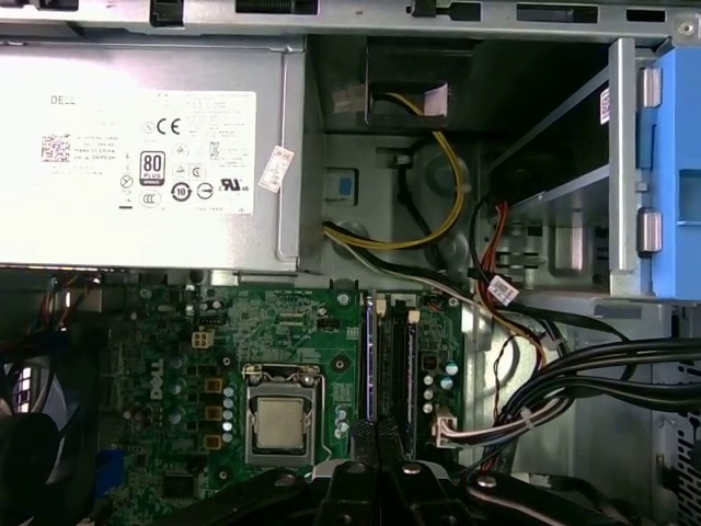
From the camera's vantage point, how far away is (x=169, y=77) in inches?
5.85

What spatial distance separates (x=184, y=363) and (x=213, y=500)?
0.21m

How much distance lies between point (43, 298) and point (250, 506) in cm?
19.3

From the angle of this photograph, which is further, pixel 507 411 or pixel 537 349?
pixel 537 349

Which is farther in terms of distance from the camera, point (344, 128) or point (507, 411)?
point (344, 128)

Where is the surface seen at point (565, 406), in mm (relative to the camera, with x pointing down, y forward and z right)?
(70, 217, 110)

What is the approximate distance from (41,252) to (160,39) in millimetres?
84

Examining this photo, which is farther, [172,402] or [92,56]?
[172,402]

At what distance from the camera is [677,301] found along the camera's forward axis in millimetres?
141

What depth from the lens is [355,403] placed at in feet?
0.93

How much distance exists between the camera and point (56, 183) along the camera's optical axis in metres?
0.15

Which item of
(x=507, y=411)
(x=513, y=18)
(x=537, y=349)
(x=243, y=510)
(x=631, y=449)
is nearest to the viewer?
(x=243, y=510)

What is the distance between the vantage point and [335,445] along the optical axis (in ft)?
0.93

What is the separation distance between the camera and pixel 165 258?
0.15 meters

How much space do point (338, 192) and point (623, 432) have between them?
0.26 m

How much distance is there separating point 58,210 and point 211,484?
212 millimetres

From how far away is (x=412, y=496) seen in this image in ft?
0.31

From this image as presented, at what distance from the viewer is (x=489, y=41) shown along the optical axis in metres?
0.15

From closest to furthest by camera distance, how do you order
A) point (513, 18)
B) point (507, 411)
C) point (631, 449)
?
1. point (513, 18)
2. point (507, 411)
3. point (631, 449)

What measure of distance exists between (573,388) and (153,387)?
25.3cm

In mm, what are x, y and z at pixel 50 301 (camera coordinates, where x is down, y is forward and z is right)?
(18, 226, -156)

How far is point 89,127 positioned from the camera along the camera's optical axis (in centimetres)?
14.9

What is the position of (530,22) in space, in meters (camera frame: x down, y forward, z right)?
(-0.080, 0.141, 0.060)
